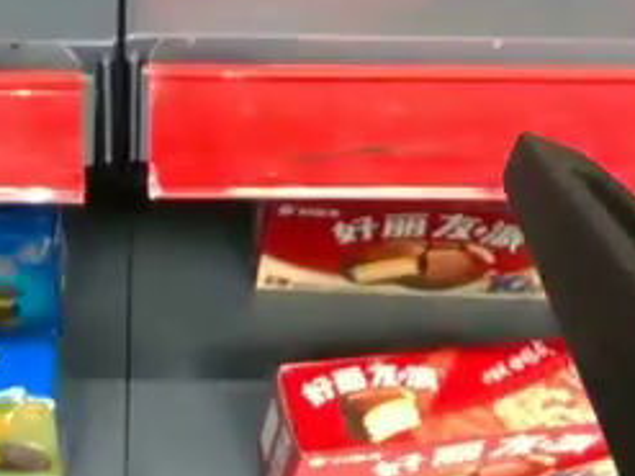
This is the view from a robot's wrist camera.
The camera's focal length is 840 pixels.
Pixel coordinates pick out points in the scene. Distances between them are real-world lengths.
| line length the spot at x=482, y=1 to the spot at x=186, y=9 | 0.090m |
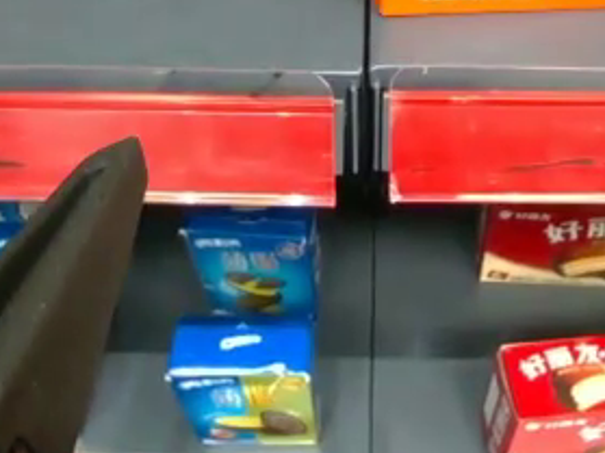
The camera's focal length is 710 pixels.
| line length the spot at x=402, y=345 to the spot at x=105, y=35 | 0.432m |
